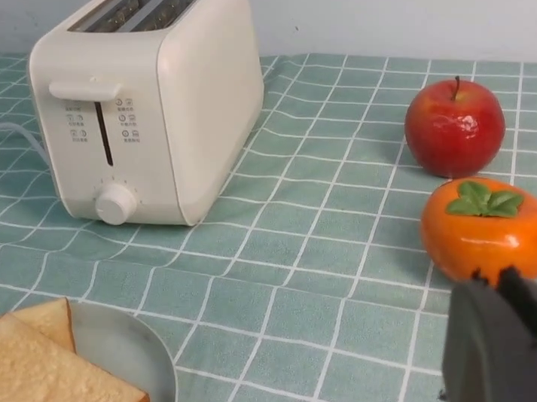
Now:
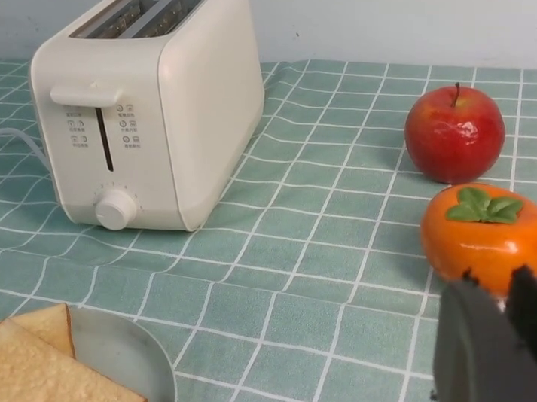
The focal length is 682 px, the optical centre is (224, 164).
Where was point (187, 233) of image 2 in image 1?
[188, 228]
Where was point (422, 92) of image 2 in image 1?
[422, 85]
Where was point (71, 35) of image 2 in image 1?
[70, 28]
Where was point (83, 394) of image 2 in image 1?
[84, 388]
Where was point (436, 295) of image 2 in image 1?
[436, 289]
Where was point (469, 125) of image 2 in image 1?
[469, 119]
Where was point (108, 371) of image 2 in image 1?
[109, 366]
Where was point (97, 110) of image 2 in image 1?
[96, 104]
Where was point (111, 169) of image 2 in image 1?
[110, 163]
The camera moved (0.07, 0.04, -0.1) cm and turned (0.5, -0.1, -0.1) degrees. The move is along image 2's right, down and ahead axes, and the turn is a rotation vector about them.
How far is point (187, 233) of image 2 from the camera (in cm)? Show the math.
Match in image 1: (188, 228)
Lens distortion: small
Corrected for the turn = (188, 228) rotated by (-0.5, 0.1, 0.1) degrees = (189, 234)
Disparity in x = 189 − 187 = 2 px, too small to triangulate
Estimated depth ≈ 58.0 cm
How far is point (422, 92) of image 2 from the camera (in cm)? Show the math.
Match in image 1: (422, 85)
Lens distortion: small
Corrected for the turn = (422, 85) rotated by (-0.5, 0.1, 0.1) degrees = (423, 91)
Disparity in x = 423 − 422 = 1 px, too small to triangulate
Estimated depth ≈ 75.3 cm
